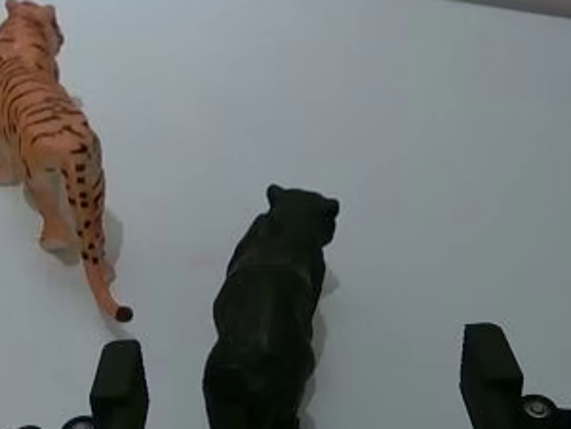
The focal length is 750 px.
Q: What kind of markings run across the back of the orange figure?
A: Dark stripes
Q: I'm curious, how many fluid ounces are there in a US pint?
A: There are 16 US fluid ounces in a US pint.
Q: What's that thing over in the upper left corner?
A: A toy tiger
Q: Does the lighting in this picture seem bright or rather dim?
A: The lighting looks rather dim, with soft, faint shadows.
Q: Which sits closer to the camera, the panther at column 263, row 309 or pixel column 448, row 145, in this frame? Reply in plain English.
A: The panther at column 263, row 309 is nearer the lens.
